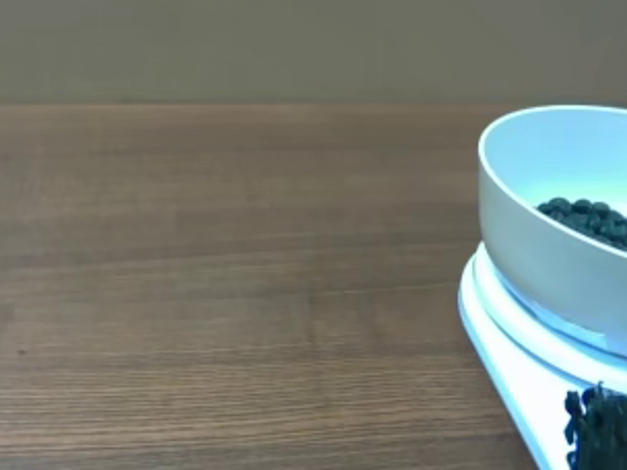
Work out how far the point at (520, 306) is from the point at (372, 151). [inches]
Answer: Roughly 9.8 inches.
How much farther from the camera is the point at (372, 151) than the point at (5, 353)? [inches]
Answer: About 8.6 inches further away.
How far is the point at (248, 266) from me, looking through this camera? [inches]
Answer: Approximately 16.0 inches.
Estimate the real-world distance between the point at (512, 266) and the point at (613, 104). [inches]
Answer: About 17.7 inches apart.
